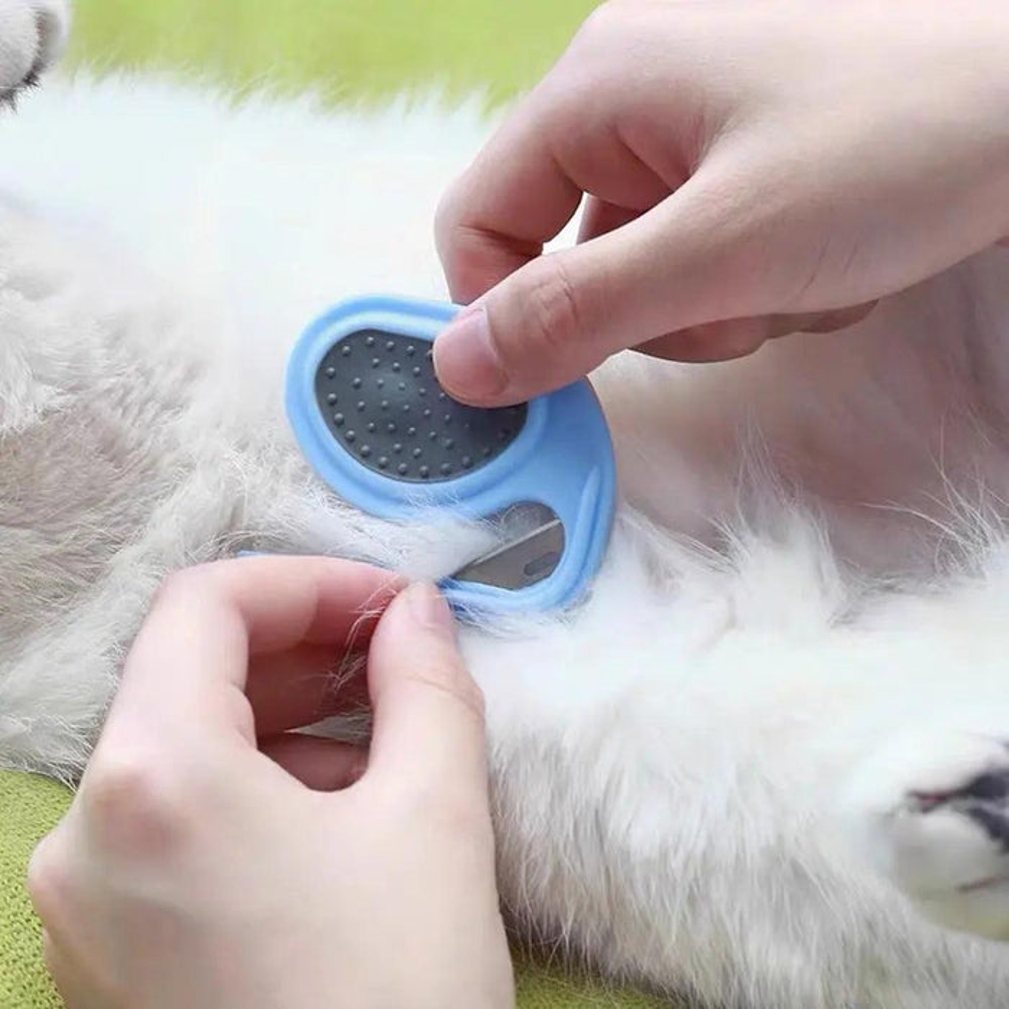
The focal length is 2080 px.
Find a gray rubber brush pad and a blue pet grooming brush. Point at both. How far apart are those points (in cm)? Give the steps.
Gray rubber brush pad: at (405, 411), depth ~ 43.4 cm
Blue pet grooming brush: at (454, 453), depth ~ 43.3 cm
Difference in the image plane ~ 1.3 cm
Depth difference = 43.4 - 43.3 = 0.1 cm
Distance = sqrt(difference in the image plane**2 + depth difference**2) = sqrt(1.3**2 + 0.1**2) = 1.3 cm
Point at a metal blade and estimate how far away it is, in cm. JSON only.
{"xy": [519, 559], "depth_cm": 43.2}
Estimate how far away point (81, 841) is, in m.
0.372
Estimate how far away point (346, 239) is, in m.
0.489
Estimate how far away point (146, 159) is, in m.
0.511
